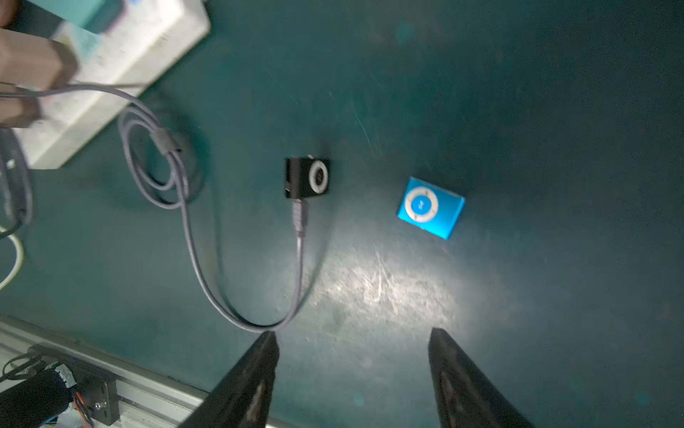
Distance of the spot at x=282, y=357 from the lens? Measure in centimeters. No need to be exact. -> Close to 24 centimeters.
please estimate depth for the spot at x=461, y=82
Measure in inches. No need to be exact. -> Maybe 6 inches.
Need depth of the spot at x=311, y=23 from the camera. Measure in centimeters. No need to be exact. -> I'd say 19 centimeters.
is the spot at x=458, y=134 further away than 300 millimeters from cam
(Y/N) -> N
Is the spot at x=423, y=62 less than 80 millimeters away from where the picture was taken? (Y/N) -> N
